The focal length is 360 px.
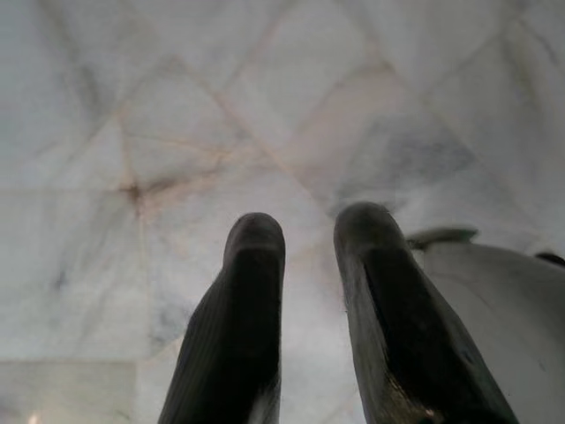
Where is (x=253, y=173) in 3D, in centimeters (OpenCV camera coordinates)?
(-5.5, -6.6, 65.8)

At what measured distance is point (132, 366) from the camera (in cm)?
70.3

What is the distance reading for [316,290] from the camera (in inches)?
25.94

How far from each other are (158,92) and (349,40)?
355 mm

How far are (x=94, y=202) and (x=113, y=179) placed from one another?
58 mm

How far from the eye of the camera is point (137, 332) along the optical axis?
69.6 centimetres

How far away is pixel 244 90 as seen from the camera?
651mm

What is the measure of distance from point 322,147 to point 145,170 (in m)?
0.330

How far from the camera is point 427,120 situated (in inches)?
24.66

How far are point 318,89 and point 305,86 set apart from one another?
2.3cm

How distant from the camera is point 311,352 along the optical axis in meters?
0.665

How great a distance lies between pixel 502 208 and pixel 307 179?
1.123 ft

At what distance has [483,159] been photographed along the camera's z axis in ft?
2.044

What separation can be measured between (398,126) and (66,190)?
62.9 centimetres

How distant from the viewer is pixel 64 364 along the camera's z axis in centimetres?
71.5

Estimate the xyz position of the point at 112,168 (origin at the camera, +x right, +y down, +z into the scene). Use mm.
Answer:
(-322, -79, 681)

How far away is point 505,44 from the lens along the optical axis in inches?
24.10

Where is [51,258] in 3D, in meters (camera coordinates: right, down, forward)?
(-0.452, 0.094, 0.703)
